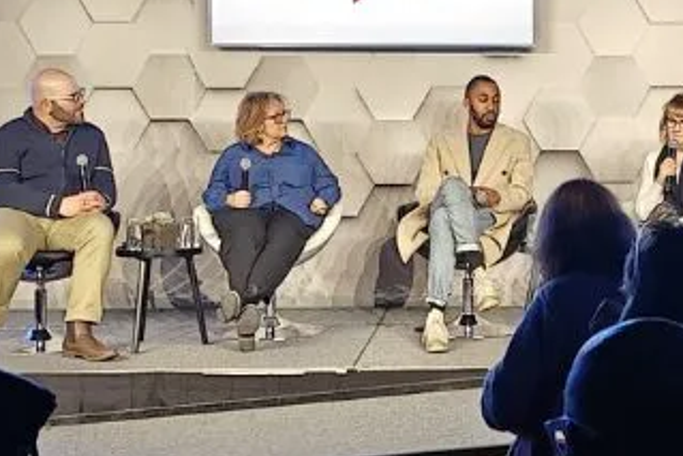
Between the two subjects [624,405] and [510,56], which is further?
[510,56]

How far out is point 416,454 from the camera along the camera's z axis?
15.5ft

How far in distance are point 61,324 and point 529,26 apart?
282 centimetres

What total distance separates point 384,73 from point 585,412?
6.54m

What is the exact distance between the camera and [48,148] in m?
6.53

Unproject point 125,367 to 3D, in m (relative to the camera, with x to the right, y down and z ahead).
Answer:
(-0.85, 0.54, 6.05)

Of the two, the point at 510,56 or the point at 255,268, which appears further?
the point at 510,56

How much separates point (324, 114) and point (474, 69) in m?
0.82

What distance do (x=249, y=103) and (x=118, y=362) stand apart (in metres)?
1.41

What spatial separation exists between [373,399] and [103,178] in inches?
62.6

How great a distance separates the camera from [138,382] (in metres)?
5.98

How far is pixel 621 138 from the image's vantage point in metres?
8.00

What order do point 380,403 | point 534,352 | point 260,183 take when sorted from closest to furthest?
point 534,352 < point 380,403 < point 260,183

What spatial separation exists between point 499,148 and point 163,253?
1.67 m

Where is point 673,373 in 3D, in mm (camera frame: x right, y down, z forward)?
(316, 138, 1460)

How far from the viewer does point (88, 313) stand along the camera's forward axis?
20.5 ft

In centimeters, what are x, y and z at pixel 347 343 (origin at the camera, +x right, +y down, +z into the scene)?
(3, 50, 674)

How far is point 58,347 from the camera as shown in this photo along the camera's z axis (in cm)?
652

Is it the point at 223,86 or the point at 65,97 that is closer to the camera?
the point at 65,97

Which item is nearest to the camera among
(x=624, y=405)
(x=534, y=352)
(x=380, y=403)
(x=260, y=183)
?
(x=624, y=405)

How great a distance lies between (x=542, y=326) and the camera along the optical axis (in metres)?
3.02

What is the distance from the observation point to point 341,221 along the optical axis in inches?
319

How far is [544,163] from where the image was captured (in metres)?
8.03
